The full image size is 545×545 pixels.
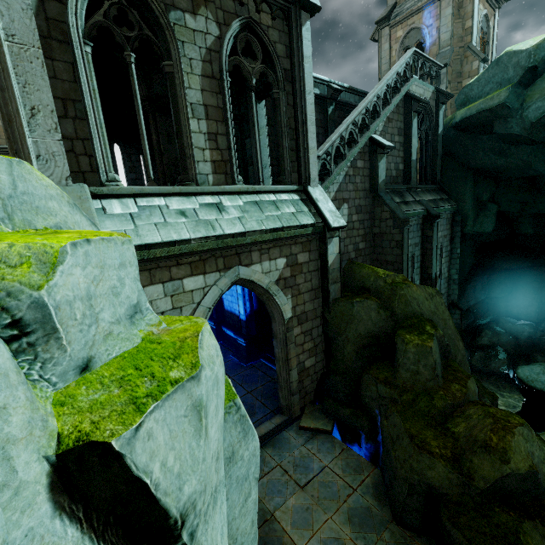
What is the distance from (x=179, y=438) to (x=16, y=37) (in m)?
6.77

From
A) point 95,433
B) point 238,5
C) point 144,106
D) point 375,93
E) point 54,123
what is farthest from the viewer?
point 375,93

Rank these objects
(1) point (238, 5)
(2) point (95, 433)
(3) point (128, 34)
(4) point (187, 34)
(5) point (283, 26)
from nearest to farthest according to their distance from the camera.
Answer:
(2) point (95, 433), (3) point (128, 34), (4) point (187, 34), (1) point (238, 5), (5) point (283, 26)

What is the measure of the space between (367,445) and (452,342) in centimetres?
417

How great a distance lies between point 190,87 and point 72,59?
92.6 inches

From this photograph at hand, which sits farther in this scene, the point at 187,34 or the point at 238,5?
the point at 238,5

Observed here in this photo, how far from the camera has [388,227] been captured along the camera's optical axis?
12469 mm

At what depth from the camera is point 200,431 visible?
2350mm

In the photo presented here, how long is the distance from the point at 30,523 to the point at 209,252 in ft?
18.0

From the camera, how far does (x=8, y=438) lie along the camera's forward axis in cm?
143

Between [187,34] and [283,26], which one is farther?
[283,26]

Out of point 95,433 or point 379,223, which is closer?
point 95,433

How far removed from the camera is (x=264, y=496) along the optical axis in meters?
6.73

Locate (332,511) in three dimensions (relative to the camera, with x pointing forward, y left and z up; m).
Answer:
(6.26, -1.38, -5.49)

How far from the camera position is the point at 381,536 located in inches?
224

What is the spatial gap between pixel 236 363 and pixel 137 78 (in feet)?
37.2

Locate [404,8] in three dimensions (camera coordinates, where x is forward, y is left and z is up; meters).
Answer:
(19.19, -9.32, 18.56)

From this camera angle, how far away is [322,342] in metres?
9.68

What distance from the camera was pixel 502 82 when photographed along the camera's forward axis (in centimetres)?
1163

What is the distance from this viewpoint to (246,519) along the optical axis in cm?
450

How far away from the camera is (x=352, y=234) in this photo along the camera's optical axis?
1235cm

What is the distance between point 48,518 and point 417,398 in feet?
23.9

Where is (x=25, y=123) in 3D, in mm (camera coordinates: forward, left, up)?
(4734, 4283, 2582)
